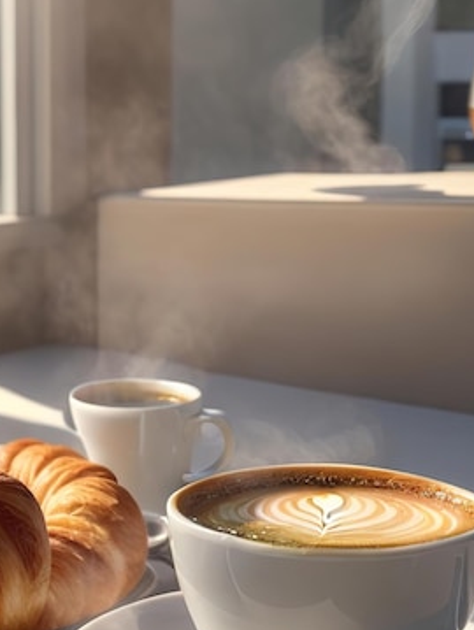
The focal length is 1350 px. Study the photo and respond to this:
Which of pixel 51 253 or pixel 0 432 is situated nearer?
pixel 0 432

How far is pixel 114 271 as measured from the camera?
1510mm

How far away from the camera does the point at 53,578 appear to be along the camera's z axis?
60cm

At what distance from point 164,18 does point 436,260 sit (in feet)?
2.05

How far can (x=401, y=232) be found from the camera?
1.28 metres

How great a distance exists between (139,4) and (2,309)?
1.40 feet

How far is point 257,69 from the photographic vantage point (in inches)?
205

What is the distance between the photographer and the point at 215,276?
142 centimetres

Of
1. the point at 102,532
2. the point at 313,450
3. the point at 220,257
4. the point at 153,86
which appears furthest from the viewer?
the point at 153,86

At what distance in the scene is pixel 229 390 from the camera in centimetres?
134

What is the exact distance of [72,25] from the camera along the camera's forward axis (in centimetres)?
156

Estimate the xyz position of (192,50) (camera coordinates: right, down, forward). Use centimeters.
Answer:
(-17, -98, 506)

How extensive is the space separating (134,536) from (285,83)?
15.1ft

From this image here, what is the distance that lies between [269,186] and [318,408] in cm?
36

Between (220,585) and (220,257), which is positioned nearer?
(220,585)

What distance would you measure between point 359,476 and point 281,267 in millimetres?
787

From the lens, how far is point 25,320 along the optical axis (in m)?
1.56

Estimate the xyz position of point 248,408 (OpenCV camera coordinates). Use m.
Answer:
(0.01, 0.09, 1.26)

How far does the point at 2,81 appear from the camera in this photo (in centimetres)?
157

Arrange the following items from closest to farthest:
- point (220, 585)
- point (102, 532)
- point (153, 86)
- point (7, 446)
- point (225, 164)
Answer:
1. point (220, 585)
2. point (102, 532)
3. point (7, 446)
4. point (153, 86)
5. point (225, 164)

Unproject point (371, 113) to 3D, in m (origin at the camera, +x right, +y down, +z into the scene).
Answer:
(0.51, -0.77, 5.21)

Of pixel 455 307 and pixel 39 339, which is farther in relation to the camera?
pixel 39 339

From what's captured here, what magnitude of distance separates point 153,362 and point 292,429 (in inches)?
13.6
